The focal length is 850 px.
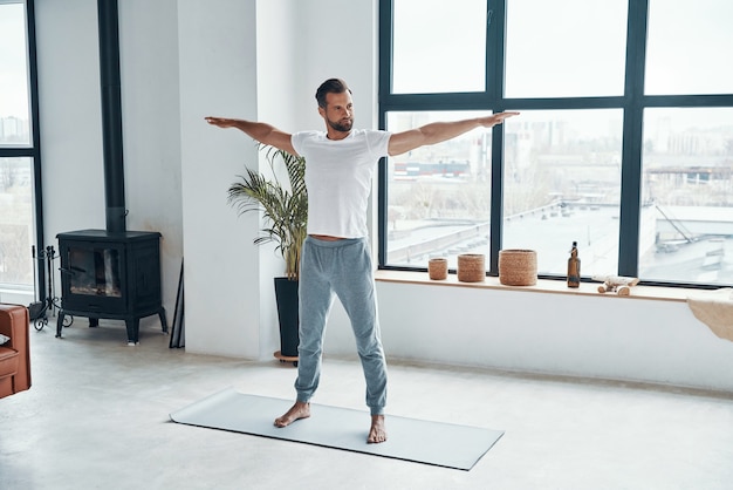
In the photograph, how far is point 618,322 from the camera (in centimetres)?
498

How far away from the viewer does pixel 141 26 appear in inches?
243

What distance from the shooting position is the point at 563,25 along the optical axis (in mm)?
5242

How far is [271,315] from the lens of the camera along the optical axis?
220 inches

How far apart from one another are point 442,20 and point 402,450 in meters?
2.95

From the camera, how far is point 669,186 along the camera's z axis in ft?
16.8

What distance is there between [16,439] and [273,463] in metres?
1.26

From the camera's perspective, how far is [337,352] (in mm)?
5680

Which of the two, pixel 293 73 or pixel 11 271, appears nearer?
pixel 293 73

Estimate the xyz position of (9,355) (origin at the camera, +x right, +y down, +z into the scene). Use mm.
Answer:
(-1670, 518, 3984)

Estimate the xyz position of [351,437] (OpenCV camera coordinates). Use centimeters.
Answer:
(-7, 90, 396)

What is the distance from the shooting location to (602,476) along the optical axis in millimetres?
3510

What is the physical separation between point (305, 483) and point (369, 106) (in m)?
2.86

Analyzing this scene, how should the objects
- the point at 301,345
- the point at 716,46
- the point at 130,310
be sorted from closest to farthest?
the point at 301,345 < the point at 716,46 < the point at 130,310

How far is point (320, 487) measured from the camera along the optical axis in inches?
134

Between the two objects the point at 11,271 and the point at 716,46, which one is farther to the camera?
the point at 11,271

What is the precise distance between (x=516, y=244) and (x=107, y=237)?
2801 mm

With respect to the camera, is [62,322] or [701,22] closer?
[701,22]

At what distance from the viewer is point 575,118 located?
17.4ft

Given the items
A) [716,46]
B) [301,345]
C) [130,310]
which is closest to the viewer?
[301,345]

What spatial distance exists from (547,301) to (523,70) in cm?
146

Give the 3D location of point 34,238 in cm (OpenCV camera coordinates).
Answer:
(-266, -5, 681)

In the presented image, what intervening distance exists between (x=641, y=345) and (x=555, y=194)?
1.08 meters
